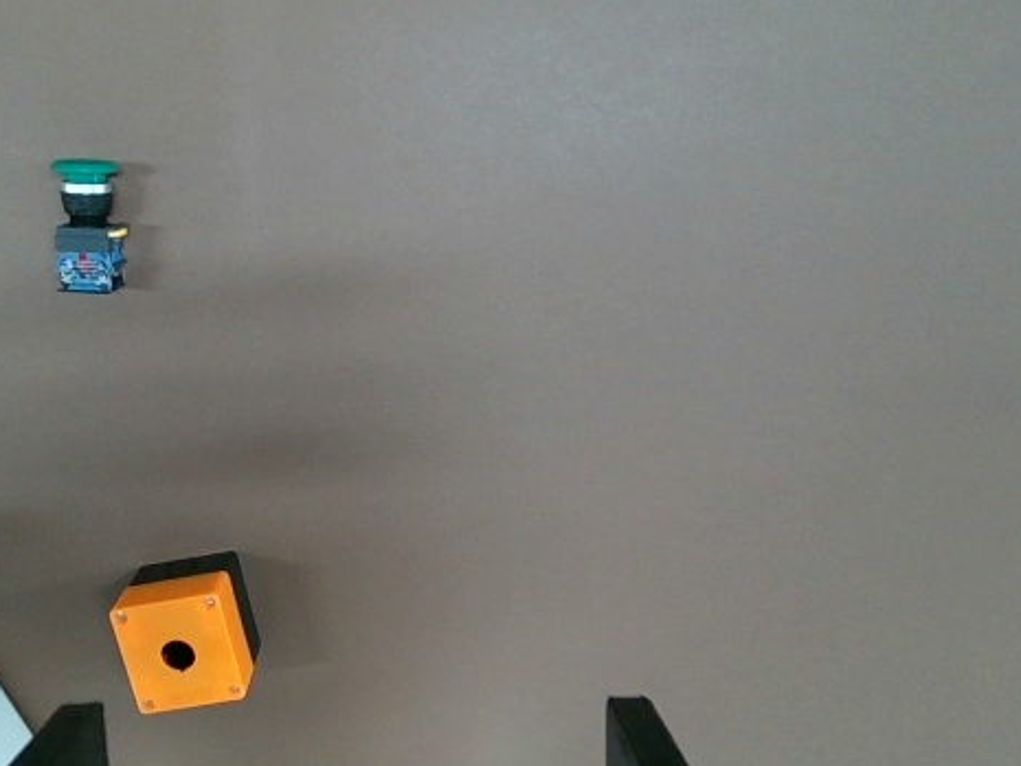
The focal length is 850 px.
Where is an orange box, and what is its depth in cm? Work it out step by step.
Position in the image: (185, 631)
Opposite edges: (168, 563), (204, 706)
Size in the image = sqrt((204 - 168)^2 + (706 - 563)^2) = 147 px
Real size ≈ 9.7 cm
Distance from the camera = focal length * real size / size in the image = 850 * 9.7 / 147 = 56.1 cm
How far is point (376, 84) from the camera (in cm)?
51.1
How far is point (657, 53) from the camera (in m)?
0.507
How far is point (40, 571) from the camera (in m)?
0.595
